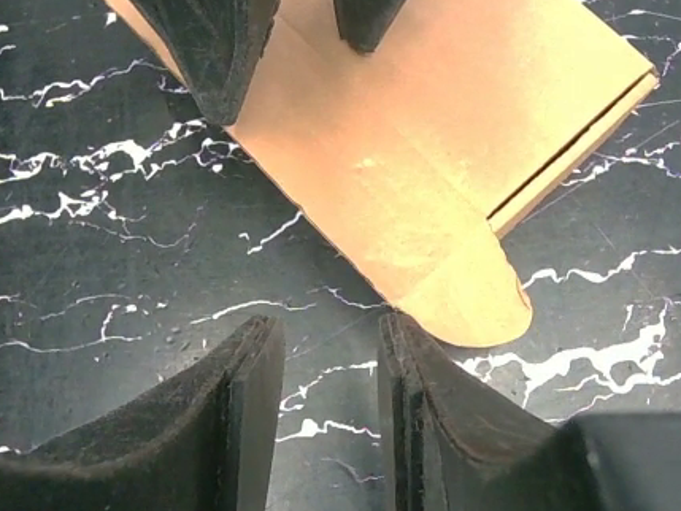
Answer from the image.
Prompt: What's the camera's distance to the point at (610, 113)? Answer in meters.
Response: 0.230 m

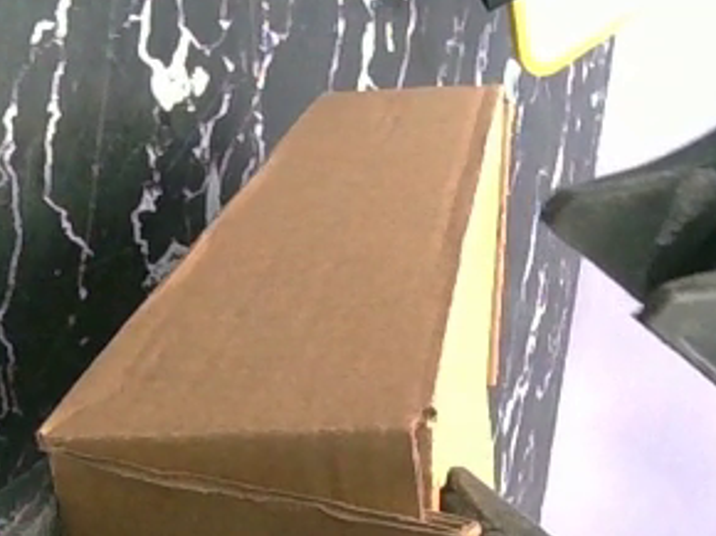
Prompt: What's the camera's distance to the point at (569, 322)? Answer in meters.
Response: 0.714 m

